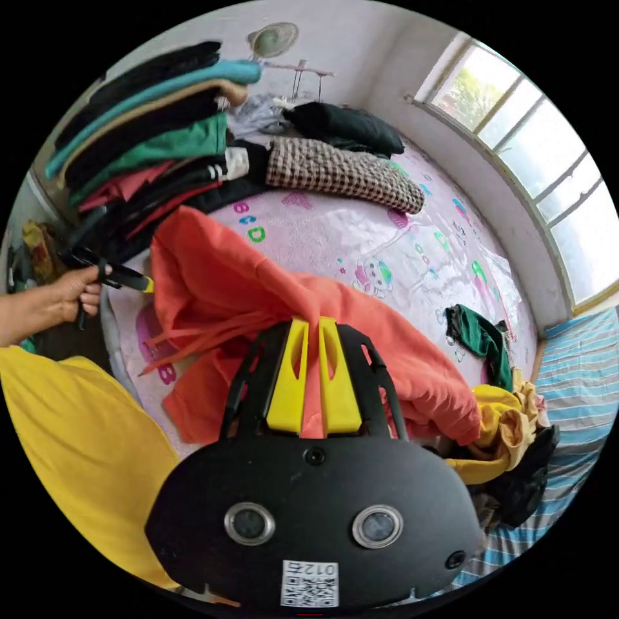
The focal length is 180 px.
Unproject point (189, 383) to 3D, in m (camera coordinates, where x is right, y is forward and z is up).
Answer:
(-0.241, 0.298, -0.137)

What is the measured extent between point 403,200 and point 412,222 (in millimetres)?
132

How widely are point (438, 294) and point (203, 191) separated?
89.3 cm

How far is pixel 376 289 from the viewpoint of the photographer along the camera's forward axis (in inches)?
20.21

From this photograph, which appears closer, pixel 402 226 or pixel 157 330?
pixel 157 330

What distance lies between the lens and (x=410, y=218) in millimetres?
686

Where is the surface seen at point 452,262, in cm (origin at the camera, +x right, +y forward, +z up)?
(68.0, 68.4, 24.7)

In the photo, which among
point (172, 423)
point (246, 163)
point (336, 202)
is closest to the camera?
point (172, 423)

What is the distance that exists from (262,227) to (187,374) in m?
0.423

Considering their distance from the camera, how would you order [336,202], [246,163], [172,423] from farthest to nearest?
[336,202], [246,163], [172,423]

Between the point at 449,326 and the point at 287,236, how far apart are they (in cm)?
64.7

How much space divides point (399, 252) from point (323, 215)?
304 mm

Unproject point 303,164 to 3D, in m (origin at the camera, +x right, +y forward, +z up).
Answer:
(-0.023, 0.483, 0.505)

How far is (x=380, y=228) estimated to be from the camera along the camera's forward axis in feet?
1.963

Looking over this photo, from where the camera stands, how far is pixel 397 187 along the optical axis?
1.839ft

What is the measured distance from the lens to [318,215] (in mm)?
536

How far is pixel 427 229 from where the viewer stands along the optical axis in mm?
700

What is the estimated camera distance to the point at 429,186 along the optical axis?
918 millimetres

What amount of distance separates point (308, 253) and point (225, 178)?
367 millimetres

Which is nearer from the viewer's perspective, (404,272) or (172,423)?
(172,423)

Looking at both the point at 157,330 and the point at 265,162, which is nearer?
the point at 157,330

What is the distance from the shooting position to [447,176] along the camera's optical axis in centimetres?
118.6

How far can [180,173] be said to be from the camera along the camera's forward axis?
12.43 inches
